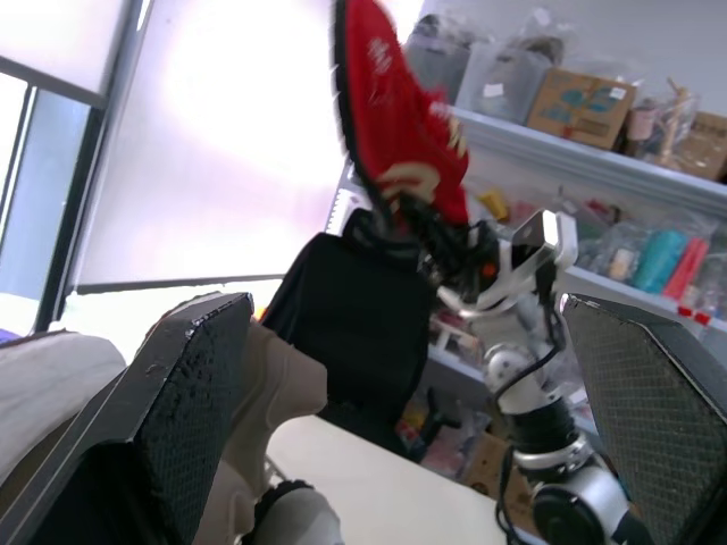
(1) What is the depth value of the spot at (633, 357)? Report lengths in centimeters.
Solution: 7.5 cm
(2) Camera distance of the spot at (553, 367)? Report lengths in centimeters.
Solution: 41.2 cm
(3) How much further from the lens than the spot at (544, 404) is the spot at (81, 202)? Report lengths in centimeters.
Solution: 60.5 cm
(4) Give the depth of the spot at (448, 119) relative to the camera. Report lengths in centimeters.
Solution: 28.5 cm
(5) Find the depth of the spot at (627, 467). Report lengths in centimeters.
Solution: 8.0 cm
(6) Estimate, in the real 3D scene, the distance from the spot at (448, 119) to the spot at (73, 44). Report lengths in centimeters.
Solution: 95.1 cm
